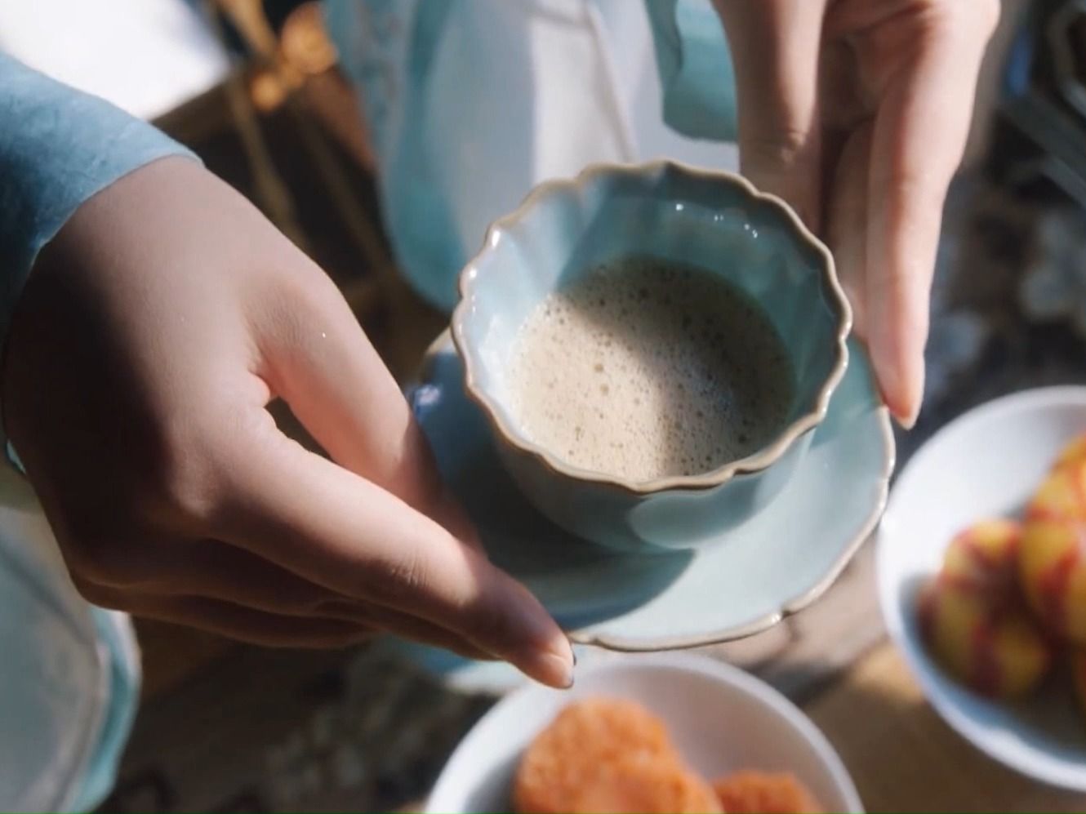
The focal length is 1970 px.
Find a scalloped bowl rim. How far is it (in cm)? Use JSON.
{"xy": [672, 481], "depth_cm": 39.9}
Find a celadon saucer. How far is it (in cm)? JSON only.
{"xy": [692, 576], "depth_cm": 43.6}
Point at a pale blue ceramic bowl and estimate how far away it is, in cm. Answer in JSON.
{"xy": [668, 234], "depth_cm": 45.7}
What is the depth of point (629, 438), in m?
0.452
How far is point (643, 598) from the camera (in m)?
0.430
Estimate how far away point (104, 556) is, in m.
0.410
